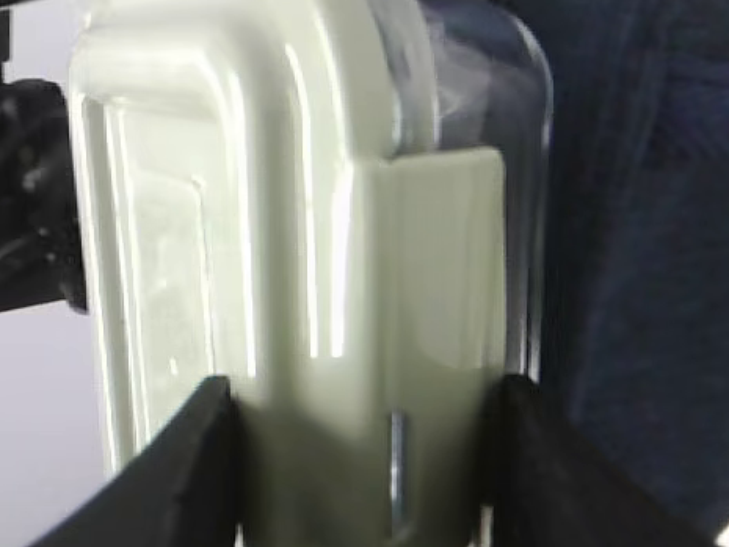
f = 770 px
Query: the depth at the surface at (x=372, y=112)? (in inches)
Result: 3.6 inches
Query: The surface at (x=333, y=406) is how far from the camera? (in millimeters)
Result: 98 millimeters
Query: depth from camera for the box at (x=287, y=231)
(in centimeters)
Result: 9.7 centimeters
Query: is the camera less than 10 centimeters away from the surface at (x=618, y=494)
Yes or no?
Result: yes
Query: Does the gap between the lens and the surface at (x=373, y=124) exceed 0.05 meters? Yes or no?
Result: yes
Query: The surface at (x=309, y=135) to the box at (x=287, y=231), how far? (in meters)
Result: 0.012 meters
